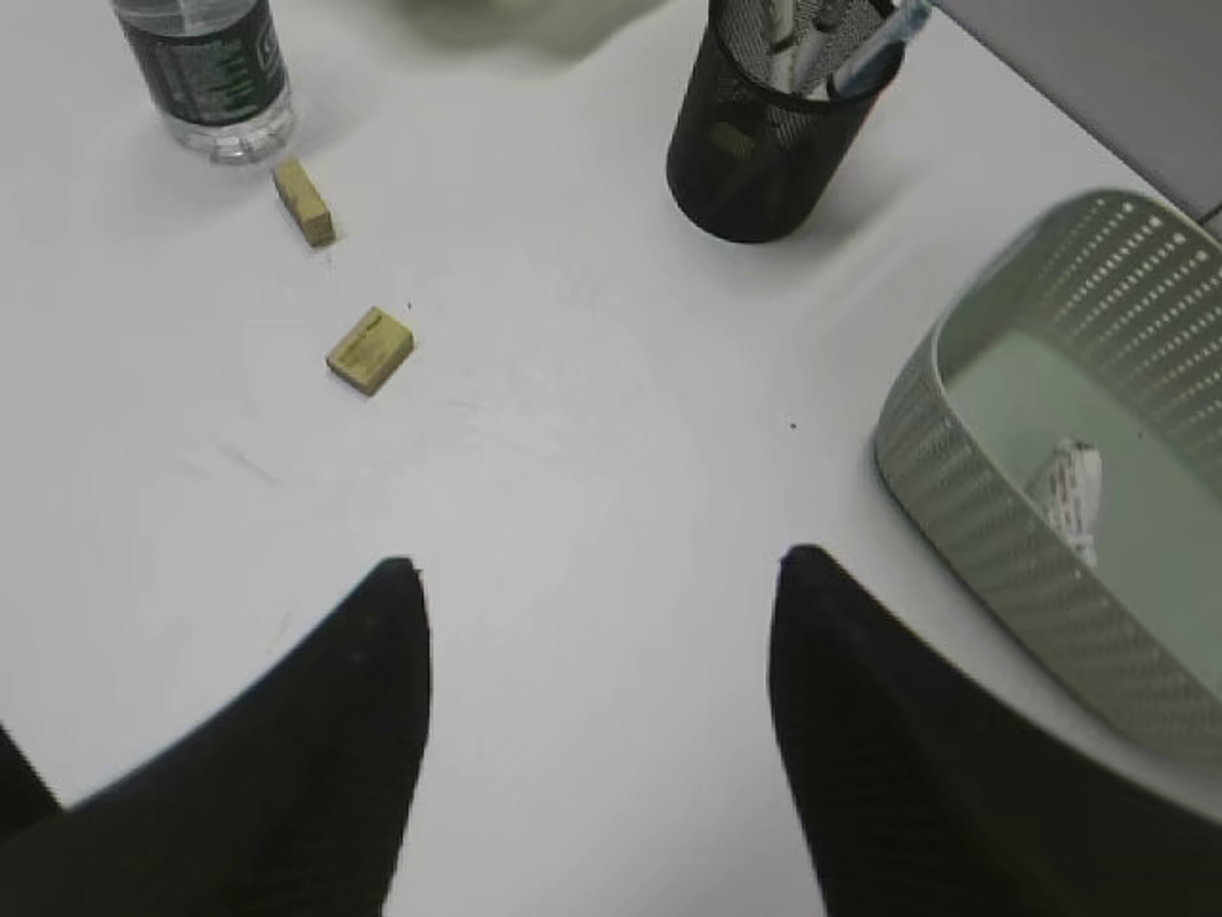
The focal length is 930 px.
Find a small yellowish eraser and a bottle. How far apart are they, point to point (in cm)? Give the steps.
Small yellowish eraser: at (375, 348), depth ≈ 39.0 cm
Bottle: at (210, 58), depth ≈ 36.8 cm
Offset across the image ≈ 12.5 cm
Depth offset = 39.0 - 36.8 = 2.2 cm
Distance = √(offset across the image² + depth offset²) = √(12.5² + 2.2²) = 12.7 cm
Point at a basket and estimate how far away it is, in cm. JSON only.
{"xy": [1089, 333], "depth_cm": 43.1}
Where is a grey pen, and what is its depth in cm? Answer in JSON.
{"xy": [863, 71], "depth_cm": 37.6}
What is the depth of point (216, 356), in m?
0.39
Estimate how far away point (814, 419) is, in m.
0.42
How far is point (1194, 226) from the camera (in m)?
0.37
